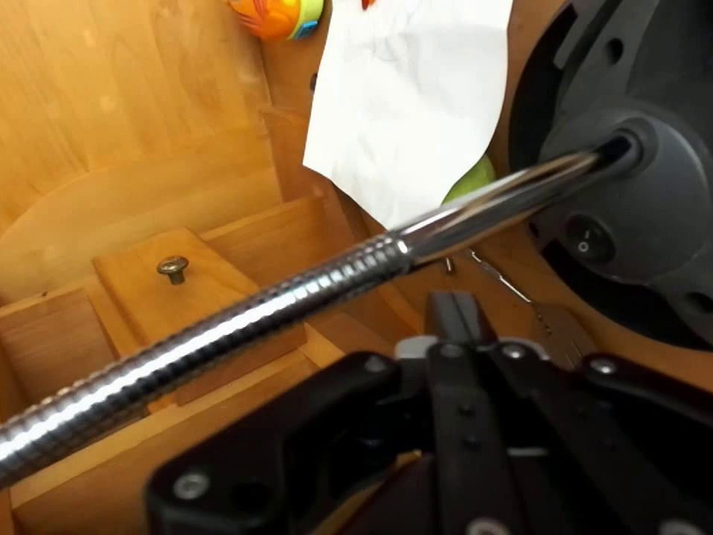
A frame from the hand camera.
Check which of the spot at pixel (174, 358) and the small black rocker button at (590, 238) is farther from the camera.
small black rocker button at (590, 238)
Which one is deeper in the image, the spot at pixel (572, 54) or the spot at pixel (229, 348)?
spot at pixel (572, 54)
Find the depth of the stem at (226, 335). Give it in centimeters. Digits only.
12.1
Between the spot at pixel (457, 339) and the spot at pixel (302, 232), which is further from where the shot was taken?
spot at pixel (302, 232)
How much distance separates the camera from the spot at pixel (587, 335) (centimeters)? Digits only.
34.6
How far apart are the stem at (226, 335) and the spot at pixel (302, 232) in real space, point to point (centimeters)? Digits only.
43.7
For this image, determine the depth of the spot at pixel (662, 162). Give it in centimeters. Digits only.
18.2
